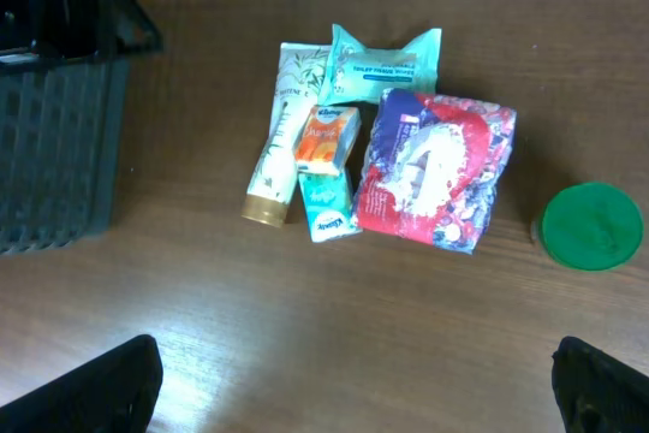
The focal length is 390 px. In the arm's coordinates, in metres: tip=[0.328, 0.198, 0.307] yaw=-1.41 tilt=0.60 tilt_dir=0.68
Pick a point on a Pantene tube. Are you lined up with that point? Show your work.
Pantene tube: at (303, 58)
Where the gripper would land if lowered straight down: (453, 275)
Error right in the image ≈ -0.159 m
Error up in the image ≈ 0.240 m
Image right, in the arm's axes = (cos(yaw), sin(yaw)) = (cos(-1.41), sin(-1.41)) = (0.160, -0.987)
Image up, in the arm's axes = (-sin(yaw), cos(yaw)) = (0.987, 0.160)
Move = error right × image right + error up × image up = -0.159 × (0.160, -0.987) + 0.240 × (0.987, 0.160) = (0.211, 0.195) m
Goal = tip + move = (0.328, 0.198) + (0.211, 0.195) = (0.539, 0.393) m
Length of the move = √(0.211² + 0.195²) = 0.287 m
Lined up (within 0.02 m)? 0.287 ≥ 0.02, so no
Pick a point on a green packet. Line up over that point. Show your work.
Green packet: at (368, 71)
Where the gripper would land if lowered straight down: (453, 275)
Error right in the image ≈ -0.076 m
Error up in the image ≈ 0.203 m
Image right, in the arm's axes = (cos(yaw), sin(yaw)) = (cos(-1.41), sin(-1.41)) = (0.160, -0.987)
Image up, in the arm's axes = (-sin(yaw), cos(yaw)) = (0.987, 0.160)
Move = error right × image right + error up × image up = -0.076 × (0.160, -0.987) + 0.203 × (0.987, 0.160) = (0.188, 0.107) m
Goal = tip + move = (0.328, 0.198) + (0.188, 0.107) = (0.516, 0.305) m
Length of the move = √(0.188² + 0.107²) = 0.216 m
Already lined up (within 0.02 m)? 0.216 ≥ 0.02, so no
